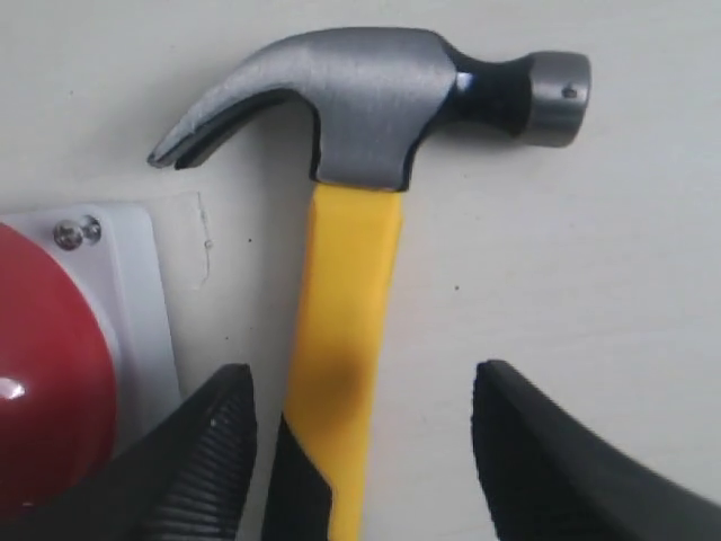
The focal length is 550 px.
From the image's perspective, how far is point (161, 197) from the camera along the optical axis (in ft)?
0.544

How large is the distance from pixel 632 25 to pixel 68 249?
157mm

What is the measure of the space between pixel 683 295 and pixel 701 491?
0.187 feet

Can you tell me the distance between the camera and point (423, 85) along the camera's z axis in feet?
0.423

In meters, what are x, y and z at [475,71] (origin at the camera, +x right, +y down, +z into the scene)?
(0.027, -0.042, 0.131)

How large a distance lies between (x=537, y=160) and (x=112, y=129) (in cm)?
12.3

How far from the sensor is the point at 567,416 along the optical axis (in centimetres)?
9.2

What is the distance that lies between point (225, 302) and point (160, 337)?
21mm

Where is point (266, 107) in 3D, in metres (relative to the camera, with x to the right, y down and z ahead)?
(-0.023, -0.036, 0.140)

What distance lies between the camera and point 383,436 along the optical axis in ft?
0.549

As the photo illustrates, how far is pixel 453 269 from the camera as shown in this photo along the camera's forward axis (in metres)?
0.159

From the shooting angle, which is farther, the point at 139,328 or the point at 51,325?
the point at 139,328

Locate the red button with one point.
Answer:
(51, 373)

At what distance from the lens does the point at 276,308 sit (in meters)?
0.166

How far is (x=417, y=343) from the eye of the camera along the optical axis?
16.3cm

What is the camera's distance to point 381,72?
12.9 centimetres

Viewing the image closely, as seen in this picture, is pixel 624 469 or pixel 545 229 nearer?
pixel 624 469

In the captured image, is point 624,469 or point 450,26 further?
point 450,26
